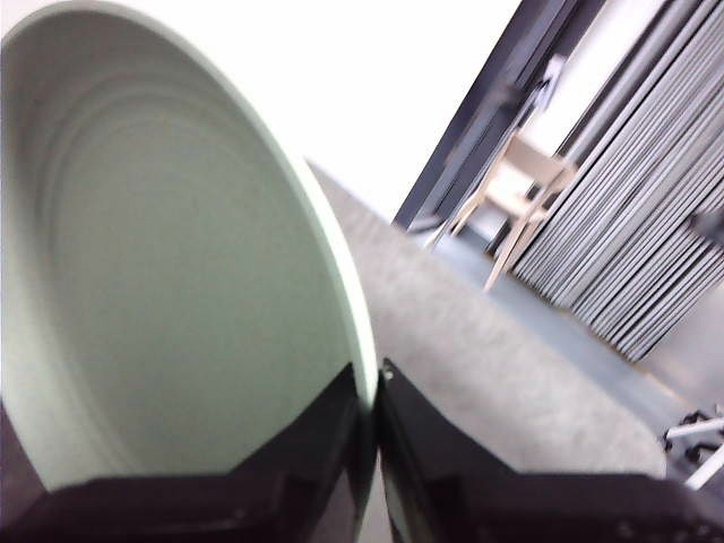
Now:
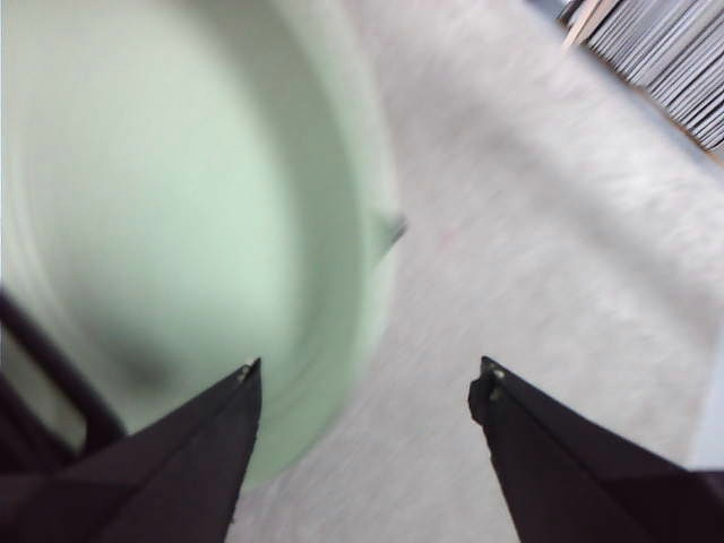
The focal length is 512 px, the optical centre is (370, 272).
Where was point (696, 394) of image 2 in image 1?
out of view
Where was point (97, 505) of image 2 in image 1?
on the gripper
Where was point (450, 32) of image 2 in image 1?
[391, 291]
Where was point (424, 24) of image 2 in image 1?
[369, 286]
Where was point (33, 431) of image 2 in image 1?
out of view
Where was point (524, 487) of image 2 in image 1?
on the gripper
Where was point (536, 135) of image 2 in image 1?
[468, 378]
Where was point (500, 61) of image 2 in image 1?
[433, 313]
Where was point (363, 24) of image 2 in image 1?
hidden
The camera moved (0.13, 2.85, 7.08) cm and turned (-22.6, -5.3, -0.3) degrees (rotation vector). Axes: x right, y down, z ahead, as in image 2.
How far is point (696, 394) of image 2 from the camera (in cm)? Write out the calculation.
Same point in image 1: out of view, so can't triangulate
Estimated depth ≈ 43.5 cm
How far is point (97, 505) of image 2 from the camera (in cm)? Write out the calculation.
Same point in image 1: it moves with the camera, so can't triangulate
Estimated depth ≈ 6.7 cm
